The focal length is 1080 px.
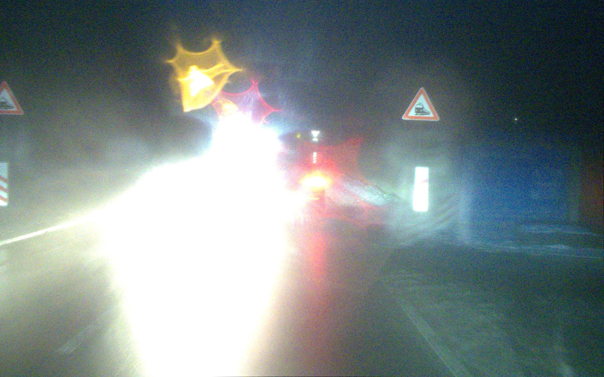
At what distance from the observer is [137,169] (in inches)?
2374

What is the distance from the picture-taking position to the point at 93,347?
8.93 meters

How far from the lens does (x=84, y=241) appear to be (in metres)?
24.7

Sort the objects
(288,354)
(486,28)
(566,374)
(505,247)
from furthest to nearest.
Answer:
(486,28)
(505,247)
(288,354)
(566,374)

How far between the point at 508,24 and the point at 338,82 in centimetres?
400

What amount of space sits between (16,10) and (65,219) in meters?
4.80

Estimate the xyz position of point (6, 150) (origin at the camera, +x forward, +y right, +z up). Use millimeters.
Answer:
(24345, -6626, 782)

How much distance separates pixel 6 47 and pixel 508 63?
36.8 feet

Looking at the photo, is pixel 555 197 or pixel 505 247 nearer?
pixel 505 247

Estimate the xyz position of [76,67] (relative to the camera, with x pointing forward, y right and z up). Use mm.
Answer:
(24582, -5096, 2663)

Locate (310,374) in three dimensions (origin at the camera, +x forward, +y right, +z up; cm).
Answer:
(798, 8, -140)

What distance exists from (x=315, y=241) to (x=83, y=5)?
7.49 m

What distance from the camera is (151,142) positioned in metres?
60.3

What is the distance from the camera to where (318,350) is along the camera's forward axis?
9.10m

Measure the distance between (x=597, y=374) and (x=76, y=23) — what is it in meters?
18.6

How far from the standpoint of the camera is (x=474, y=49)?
24.1m

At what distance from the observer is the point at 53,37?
24.4m

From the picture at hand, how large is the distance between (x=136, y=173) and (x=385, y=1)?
37.8 meters

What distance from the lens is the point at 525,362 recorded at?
8373 mm

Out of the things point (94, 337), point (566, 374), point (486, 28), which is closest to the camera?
point (566, 374)

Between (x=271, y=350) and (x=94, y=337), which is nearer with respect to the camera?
(x=271, y=350)

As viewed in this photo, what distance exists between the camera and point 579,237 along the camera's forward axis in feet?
66.5

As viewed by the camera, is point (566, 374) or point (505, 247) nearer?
point (566, 374)
